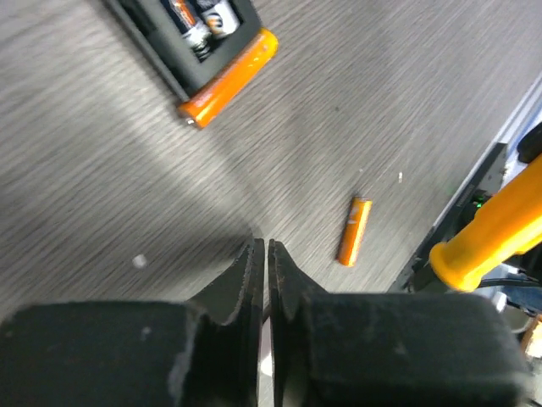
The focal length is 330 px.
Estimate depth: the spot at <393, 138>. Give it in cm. 21.3 centimetres.
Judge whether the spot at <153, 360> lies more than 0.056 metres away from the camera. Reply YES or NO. NO.
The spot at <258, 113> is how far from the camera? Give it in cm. 13.3 centimetres.
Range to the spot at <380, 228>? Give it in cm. 23.9 centimetres.
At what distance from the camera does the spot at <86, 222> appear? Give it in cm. 10.1 centimetres.
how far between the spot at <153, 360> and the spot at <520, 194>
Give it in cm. 10.6 centimetres.
